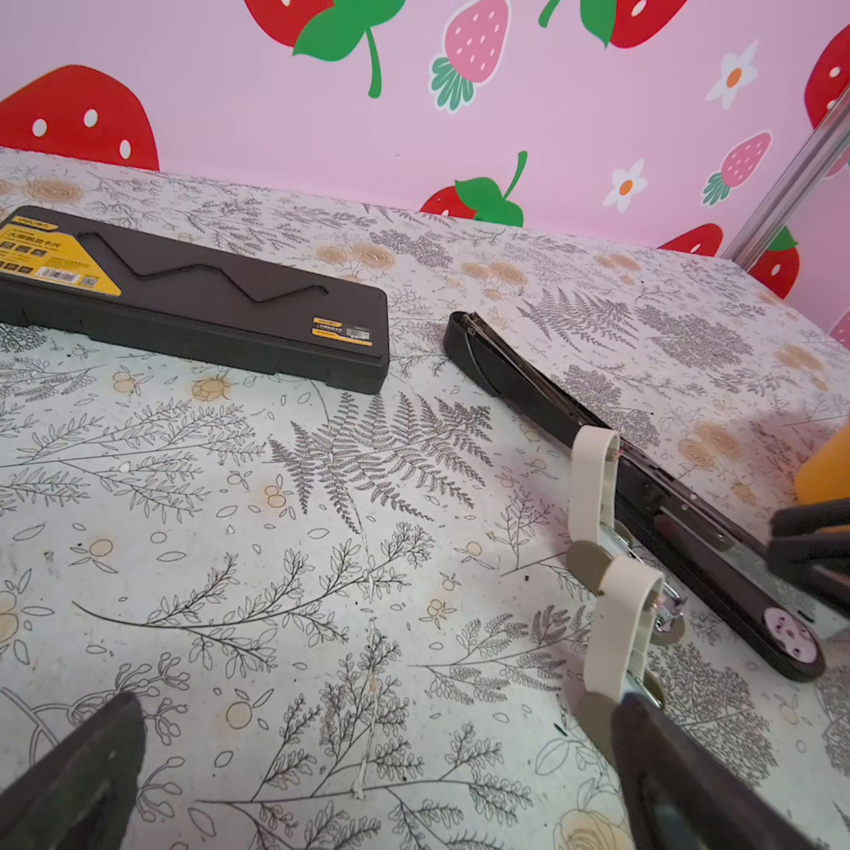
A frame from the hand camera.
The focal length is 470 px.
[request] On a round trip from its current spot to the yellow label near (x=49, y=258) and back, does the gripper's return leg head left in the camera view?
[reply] No
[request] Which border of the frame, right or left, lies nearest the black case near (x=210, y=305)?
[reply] Left
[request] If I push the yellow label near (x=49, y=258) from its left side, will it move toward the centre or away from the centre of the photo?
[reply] Toward the centre
